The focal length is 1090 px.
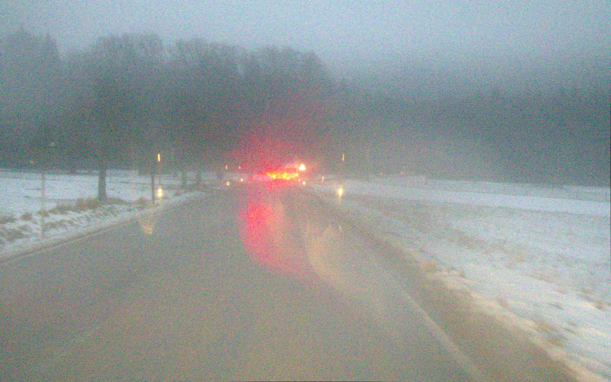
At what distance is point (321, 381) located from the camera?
800cm

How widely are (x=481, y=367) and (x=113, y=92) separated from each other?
46046 millimetres

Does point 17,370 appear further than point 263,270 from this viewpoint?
No

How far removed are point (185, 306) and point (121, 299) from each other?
40.8 inches

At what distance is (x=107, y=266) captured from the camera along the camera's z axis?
17.1 metres

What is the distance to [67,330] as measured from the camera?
34.6 feet

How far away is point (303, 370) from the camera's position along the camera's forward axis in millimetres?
8459

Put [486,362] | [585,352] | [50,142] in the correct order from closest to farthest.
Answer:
[486,362]
[585,352]
[50,142]

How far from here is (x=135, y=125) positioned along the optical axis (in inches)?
2141

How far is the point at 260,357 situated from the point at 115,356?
1.22 metres

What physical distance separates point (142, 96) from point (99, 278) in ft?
128

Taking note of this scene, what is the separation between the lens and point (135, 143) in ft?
176

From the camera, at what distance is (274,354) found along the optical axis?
9.27 metres

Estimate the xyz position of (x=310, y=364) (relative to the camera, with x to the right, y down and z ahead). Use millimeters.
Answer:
(58, 1387, 8574)

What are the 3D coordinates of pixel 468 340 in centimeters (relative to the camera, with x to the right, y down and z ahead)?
(154, 142, 1016)

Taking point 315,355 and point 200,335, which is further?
point 200,335

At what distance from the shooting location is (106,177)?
54.8 meters

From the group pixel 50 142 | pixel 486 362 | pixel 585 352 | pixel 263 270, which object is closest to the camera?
pixel 486 362

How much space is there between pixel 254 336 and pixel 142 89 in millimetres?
44976

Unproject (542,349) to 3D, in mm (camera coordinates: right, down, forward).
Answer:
(2043, 1379, 9311)

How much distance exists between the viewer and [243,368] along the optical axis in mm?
8577

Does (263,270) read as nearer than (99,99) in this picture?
Yes

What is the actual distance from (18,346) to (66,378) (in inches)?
71.7
